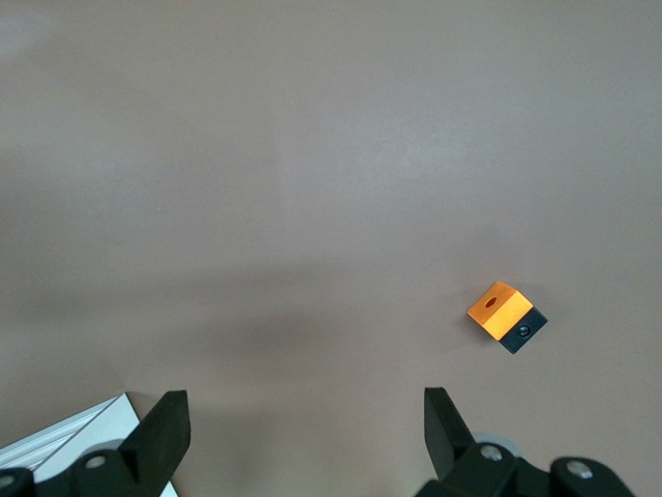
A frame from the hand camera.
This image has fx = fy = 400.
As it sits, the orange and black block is 8 cm tall.
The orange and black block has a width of 9 cm.
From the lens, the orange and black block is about 57 cm away.
